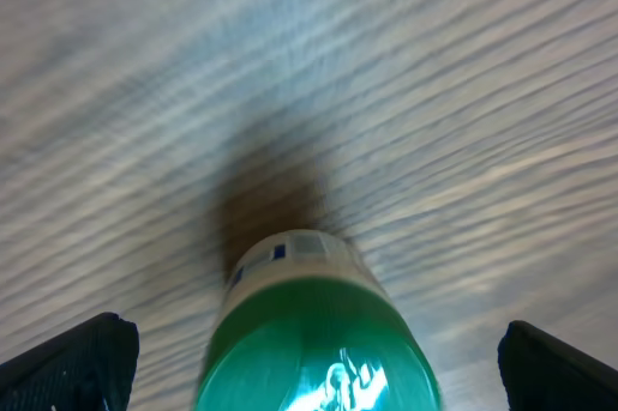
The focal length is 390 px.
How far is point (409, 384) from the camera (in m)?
0.097
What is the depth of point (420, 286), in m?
0.187
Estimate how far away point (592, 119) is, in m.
0.182
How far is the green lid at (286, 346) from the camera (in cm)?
10.0
